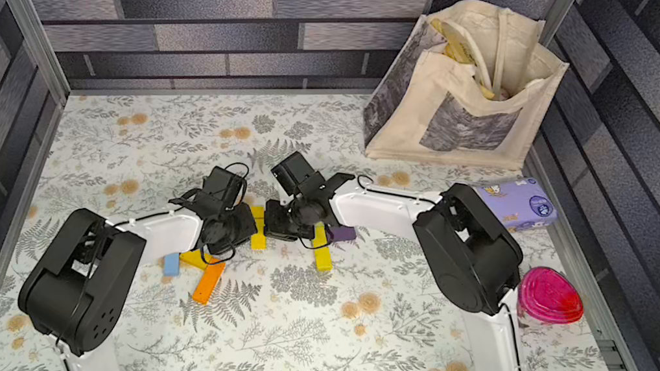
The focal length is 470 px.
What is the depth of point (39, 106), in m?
1.19
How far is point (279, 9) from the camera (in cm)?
109.4
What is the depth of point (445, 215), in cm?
58.8
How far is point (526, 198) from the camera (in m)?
0.96
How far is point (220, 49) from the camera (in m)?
1.18
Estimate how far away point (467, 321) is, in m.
0.61
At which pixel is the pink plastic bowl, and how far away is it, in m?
(544, 292), 0.798 m
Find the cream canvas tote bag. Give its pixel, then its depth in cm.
(461, 88), 88.6 cm
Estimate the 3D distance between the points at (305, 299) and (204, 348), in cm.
20.4
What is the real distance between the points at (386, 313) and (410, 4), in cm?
67.8
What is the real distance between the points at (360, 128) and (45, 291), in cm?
83.8
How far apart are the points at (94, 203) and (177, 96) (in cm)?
35.3
